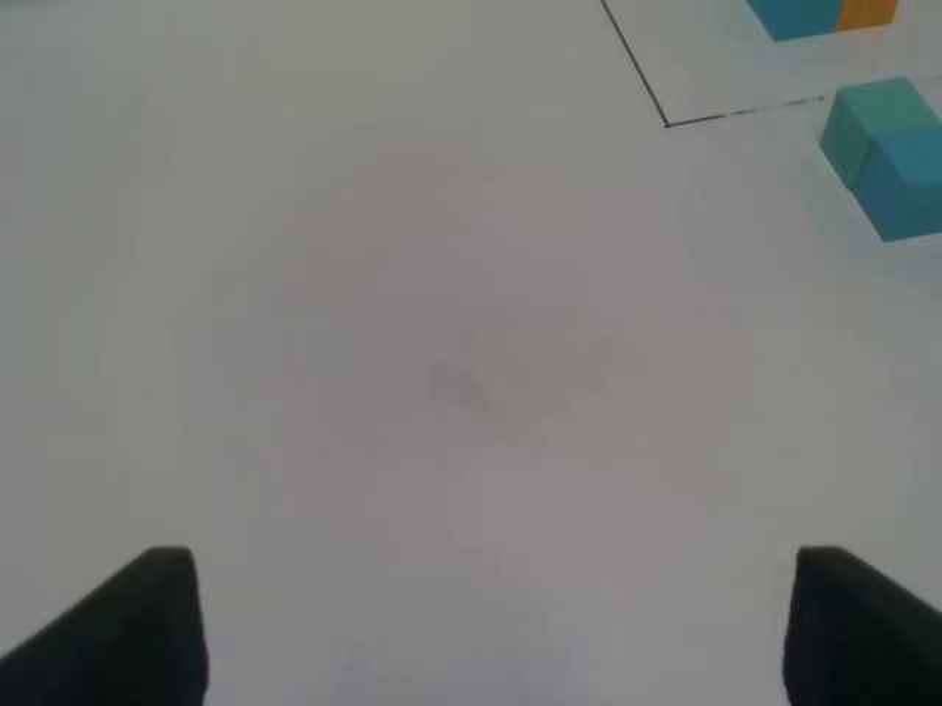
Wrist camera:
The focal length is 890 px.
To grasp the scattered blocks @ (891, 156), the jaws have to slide right.
